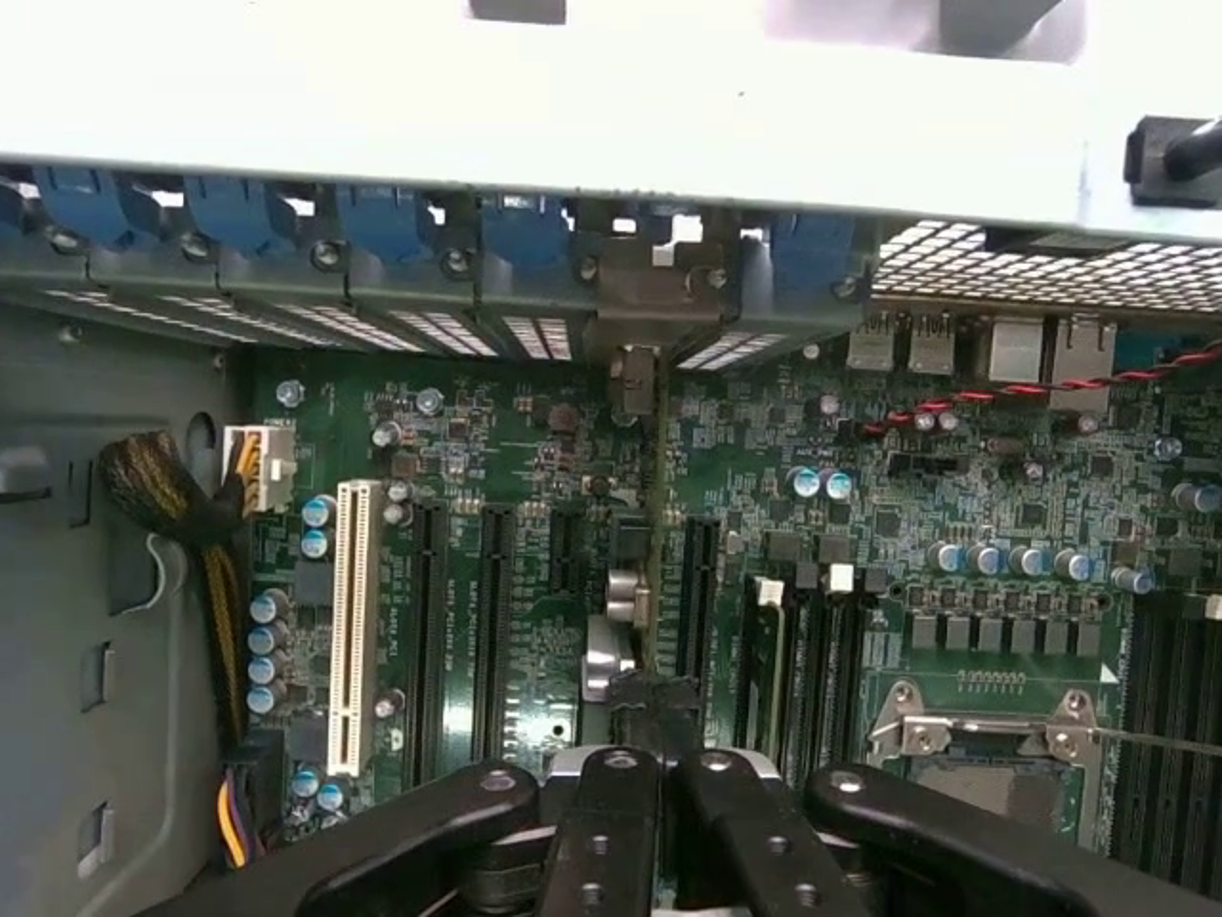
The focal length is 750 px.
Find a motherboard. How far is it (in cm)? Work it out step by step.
Position in the image: (905, 597)
Endpoints: (255, 587), (1135, 600)
Span in the image = sqrt((1135 - 255)**2 + (600 - 587)**2) = 880 px
True span ~ 27.4 cm
Distance from the camera = focal length * true span / span in the image = 750 * 27.4 / 880 = 23.4 cm
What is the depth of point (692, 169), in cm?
7.7
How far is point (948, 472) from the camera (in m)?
0.232
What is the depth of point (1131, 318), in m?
0.199
